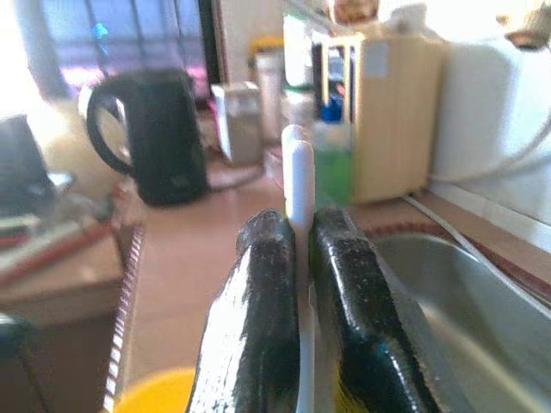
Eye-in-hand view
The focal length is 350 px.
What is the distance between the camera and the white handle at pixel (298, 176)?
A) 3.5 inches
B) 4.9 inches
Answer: A) 3.5 inches
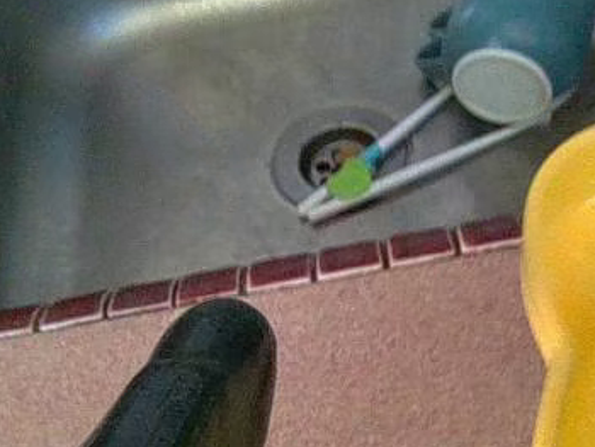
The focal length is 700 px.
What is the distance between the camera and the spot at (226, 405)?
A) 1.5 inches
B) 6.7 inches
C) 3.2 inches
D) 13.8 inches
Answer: C) 3.2 inches
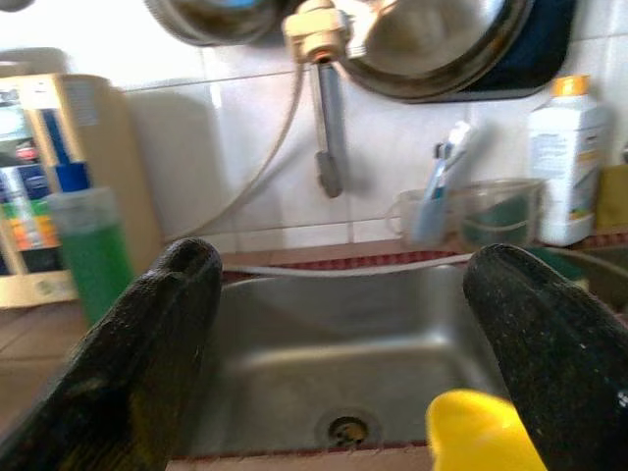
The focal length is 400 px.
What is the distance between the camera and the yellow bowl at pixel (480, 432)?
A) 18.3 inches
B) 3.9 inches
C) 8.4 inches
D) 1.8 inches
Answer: C) 8.4 inches
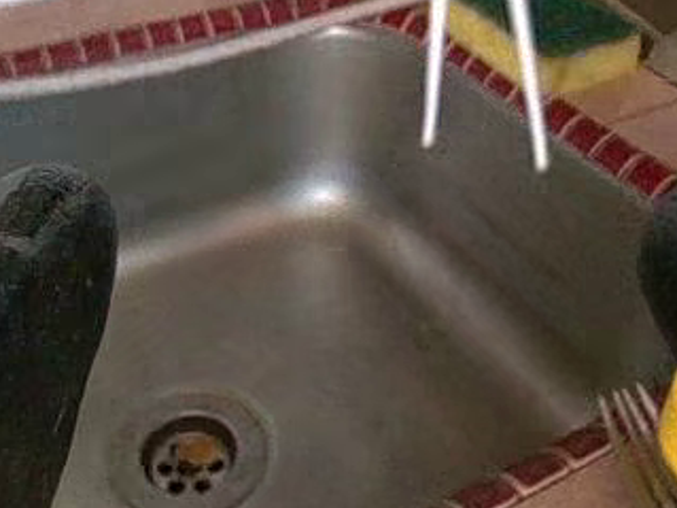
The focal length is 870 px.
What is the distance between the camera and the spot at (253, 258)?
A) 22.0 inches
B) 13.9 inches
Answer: A) 22.0 inches
